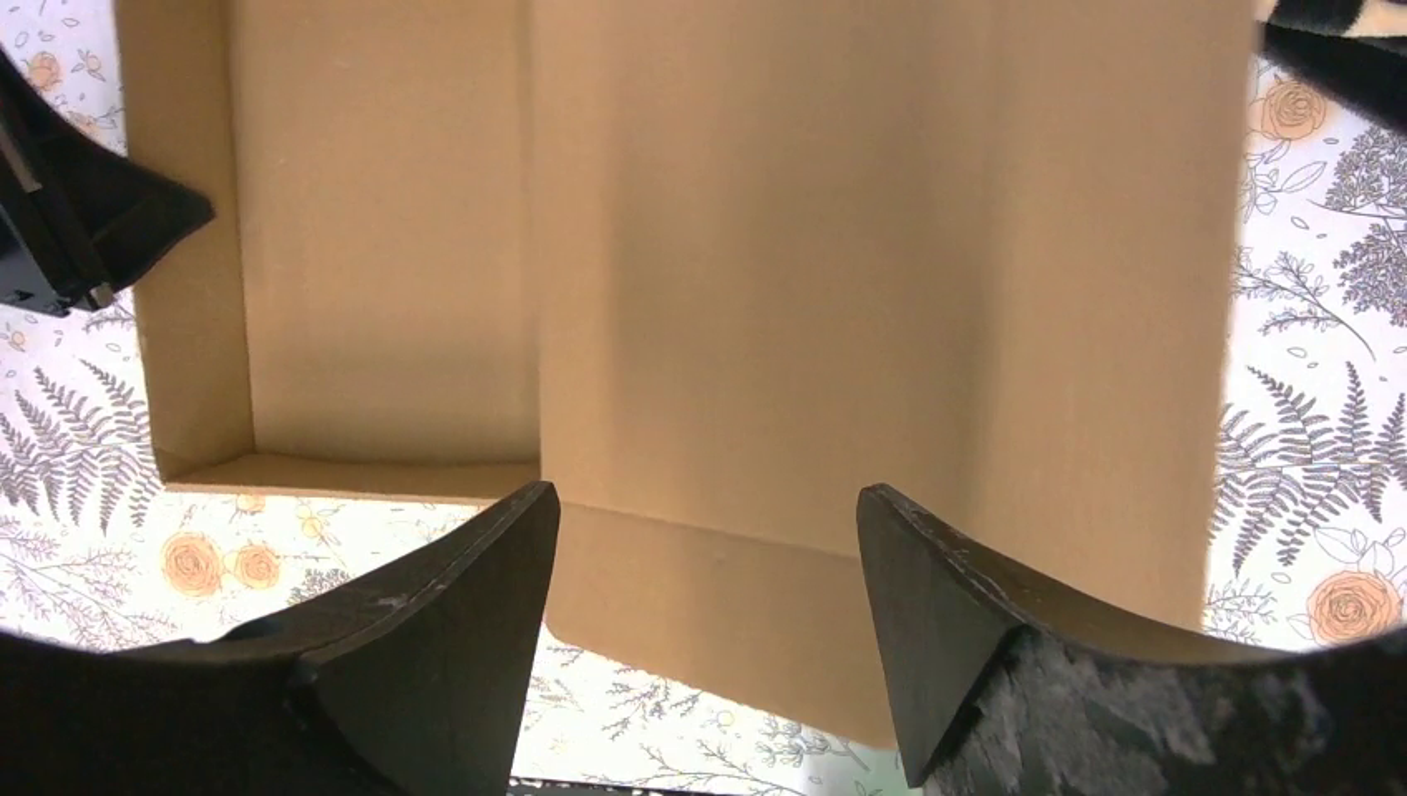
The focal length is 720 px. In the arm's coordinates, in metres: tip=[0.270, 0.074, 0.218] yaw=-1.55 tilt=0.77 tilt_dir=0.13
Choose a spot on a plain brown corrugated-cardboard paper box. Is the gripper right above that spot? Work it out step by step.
Plain brown corrugated-cardboard paper box: at (495, 305)
Going straight down, the gripper lands at: (759, 397)
Error right in the picture ≈ -0.136 m
Error up in the picture ≈ 0.048 m
Picture right, in the arm's axes = (cos(yaw), sin(yaw)) = (cos(-1.55), sin(-1.55)) = (0.021, -1.000)
Picture up, in the arm's axes = (-sin(yaw), cos(yaw)) = (1.000, 0.021)
Move = error right * picture right + error up * picture up = -0.136 * (0.021, -1.000) + 0.048 * (1.000, 0.021) = (0.045, 0.137) m
Goal = tip + move = (0.270, 0.074) + (0.045, 0.137) = (0.315, 0.211) m
Distance to move = sqrt(0.045^2 + 0.137^2) = 0.144 m
Lined up (within 0.02 m)? 0.144 >= 0.02, so no
